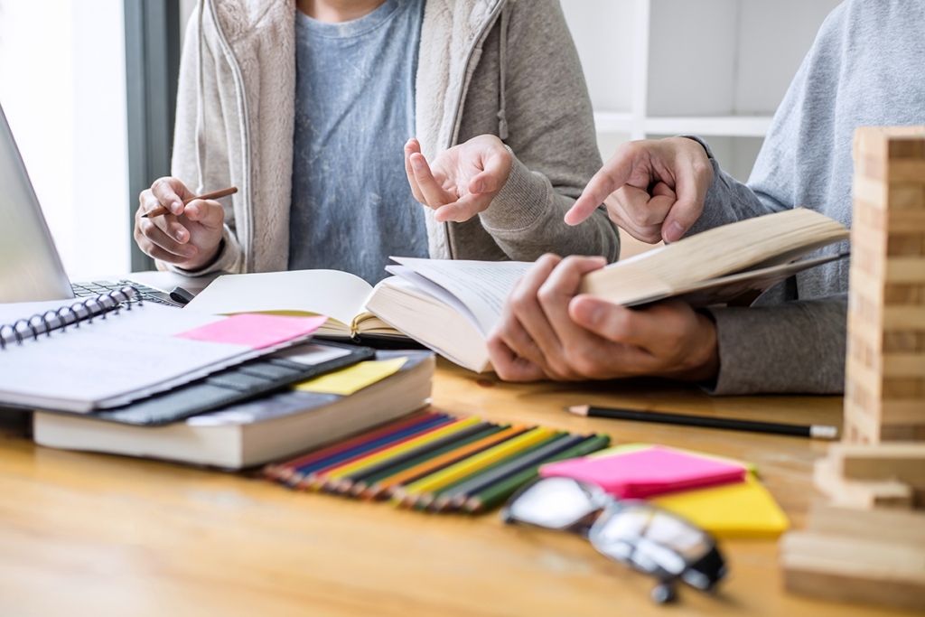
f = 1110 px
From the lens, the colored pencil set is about 56.6 cm away.
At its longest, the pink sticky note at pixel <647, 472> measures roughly 10.0 cm.
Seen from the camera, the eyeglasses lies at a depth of 48.3 cm.
